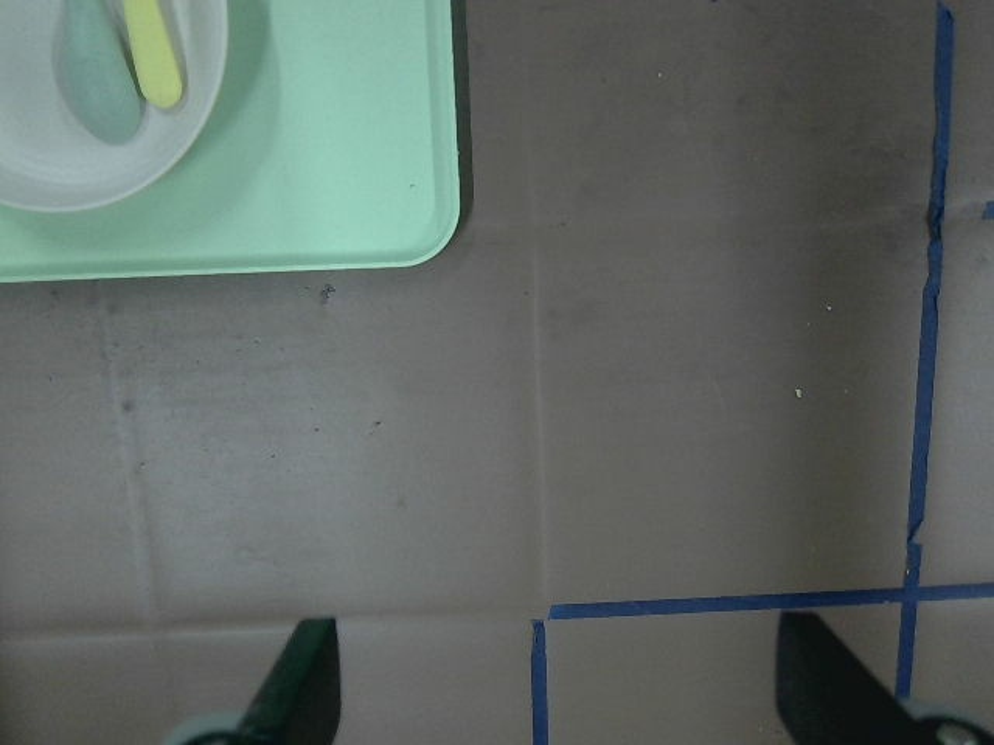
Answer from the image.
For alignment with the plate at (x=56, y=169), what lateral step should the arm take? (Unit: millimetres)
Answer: Left 262 millimeters
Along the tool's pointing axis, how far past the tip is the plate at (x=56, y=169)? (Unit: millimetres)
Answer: Approx. 255 millimeters
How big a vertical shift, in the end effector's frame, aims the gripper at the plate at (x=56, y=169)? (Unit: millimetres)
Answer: Up 147 millimeters
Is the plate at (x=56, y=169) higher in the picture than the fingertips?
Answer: Yes
